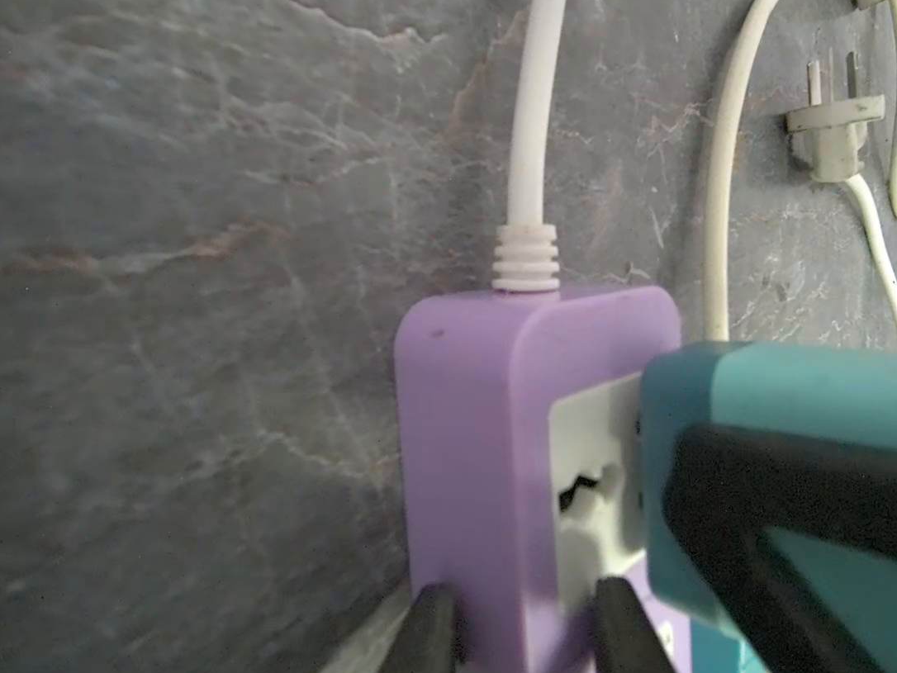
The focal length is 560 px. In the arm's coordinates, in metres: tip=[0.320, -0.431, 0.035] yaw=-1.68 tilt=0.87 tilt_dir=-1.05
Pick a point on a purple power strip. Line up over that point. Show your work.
Purple power strip: pixel (464, 446)
Going straight down, the gripper lands at: (507, 620)
Error right in the image ≈ -0.007 m
Error up in the image ≈ 0.028 m
Image right, in the arm's axes = (cos(yaw), sin(yaw)) = (cos(-1.68), sin(-1.68)) = (-0.109, -0.994)
Image up, in the arm's axes = (-sin(yaw), cos(yaw)) = (0.994, -0.109)
Move = error right * image right + error up * image up = -0.007 * (-0.109, -0.994) + 0.028 * (0.994, -0.109) = (0.029, 0.004) m
New position = tip + move = (0.320, -0.431) + (0.029, 0.004) = (0.349, -0.427) m
Length of the move = sqrt(0.029^2 + 0.004^2) = 0.029 m
Lined up before the move (within 0.02 m)? 0.029 >= 0.02, so no
